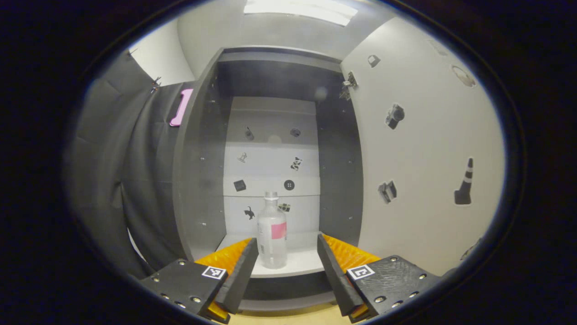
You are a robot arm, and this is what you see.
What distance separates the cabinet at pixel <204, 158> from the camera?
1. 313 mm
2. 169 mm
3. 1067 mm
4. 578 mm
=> 1
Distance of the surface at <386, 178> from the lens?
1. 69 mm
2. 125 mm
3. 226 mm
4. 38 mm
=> 3
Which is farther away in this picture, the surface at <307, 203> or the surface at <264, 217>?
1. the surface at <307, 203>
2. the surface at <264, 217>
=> 1
